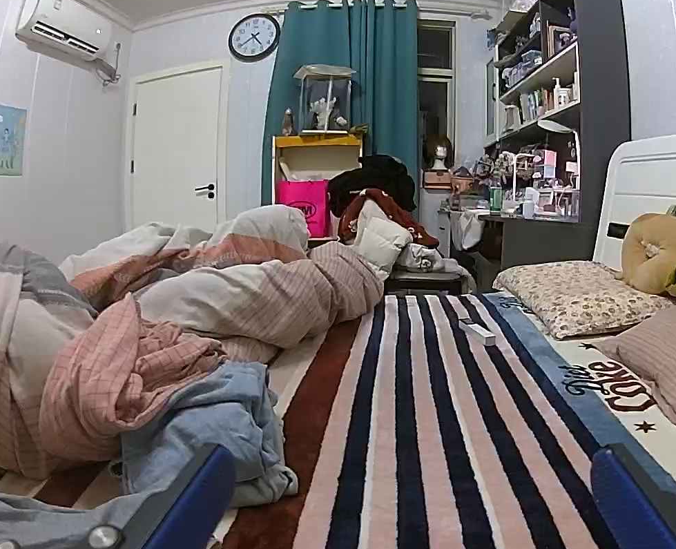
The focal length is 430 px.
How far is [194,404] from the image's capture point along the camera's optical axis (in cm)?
45.2

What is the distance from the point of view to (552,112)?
1.715m

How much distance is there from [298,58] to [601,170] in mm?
2301

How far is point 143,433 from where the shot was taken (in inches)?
16.14

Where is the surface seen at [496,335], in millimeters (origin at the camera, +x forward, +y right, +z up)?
(999, 394, -151)

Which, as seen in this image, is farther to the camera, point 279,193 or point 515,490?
point 279,193

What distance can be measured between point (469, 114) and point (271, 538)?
3.166m

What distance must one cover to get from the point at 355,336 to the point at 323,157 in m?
2.151

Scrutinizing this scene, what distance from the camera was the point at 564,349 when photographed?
0.852 m

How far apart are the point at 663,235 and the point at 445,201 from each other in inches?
84.38

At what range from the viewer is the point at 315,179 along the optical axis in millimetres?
2961

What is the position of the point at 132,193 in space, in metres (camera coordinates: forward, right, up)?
(3.263, -1.760, 0.717)

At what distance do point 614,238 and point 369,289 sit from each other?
965 millimetres

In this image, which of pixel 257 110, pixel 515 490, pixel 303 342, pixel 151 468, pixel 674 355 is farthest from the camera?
pixel 257 110

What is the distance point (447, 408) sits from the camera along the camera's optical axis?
652mm

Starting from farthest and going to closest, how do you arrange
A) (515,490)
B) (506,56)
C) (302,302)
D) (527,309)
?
(506,56), (527,309), (302,302), (515,490)

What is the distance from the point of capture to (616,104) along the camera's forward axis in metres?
1.385

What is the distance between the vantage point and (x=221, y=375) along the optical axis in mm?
499

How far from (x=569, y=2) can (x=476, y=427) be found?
6.917ft

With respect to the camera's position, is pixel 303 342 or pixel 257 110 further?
pixel 257 110

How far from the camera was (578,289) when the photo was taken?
3.687 ft

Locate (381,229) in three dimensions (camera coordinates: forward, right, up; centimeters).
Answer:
(210.3, 21.4, 22.5)

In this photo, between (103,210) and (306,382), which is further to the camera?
(103,210)
